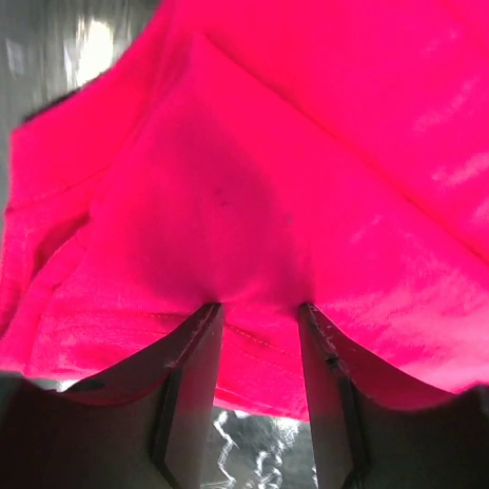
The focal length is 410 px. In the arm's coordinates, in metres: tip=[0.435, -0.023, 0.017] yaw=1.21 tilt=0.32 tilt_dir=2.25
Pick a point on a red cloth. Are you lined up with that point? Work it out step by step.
Red cloth: at (382, 162)
Spot straight below the gripper: (257, 310)
Error right in the picture ~ 0.035 m
Error up in the picture ~ 0.057 m
Picture right, in the arm's axes = (cos(yaw), sin(yaw)) = (cos(1.21), sin(1.21)) = (0.353, 0.936)
Picture up, in the arm's axes = (-sin(yaw), cos(yaw)) = (-0.936, 0.353)
Move = error right * picture right + error up * picture up = 0.035 * (0.353, 0.936) + 0.057 * (-0.936, 0.353) = (-0.041, 0.053) m
Goal = tip + move = (0.435, -0.023) + (-0.041, 0.053) = (0.394, 0.030) m
Distance to move = sqrt((-0.041)**2 + 0.053**2) = 0.067 m
Lined up (within 0.02 m)? 0.067 >= 0.02, so no
